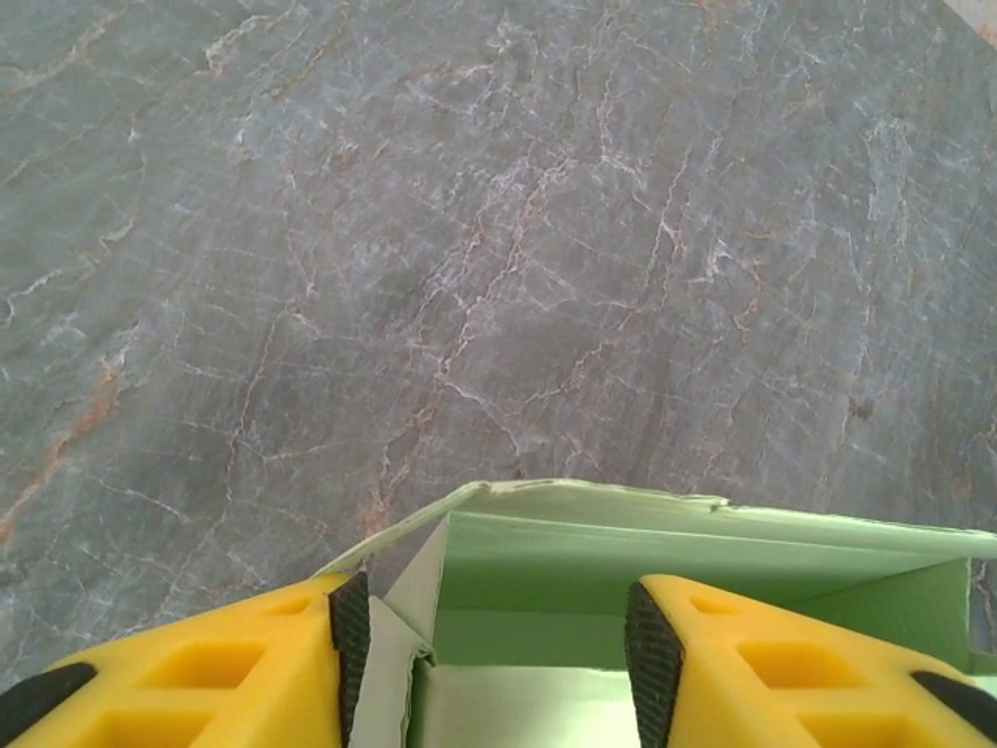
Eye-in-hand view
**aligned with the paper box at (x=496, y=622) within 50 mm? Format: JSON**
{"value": false}

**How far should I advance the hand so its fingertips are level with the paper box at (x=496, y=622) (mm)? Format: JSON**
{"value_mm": 79}

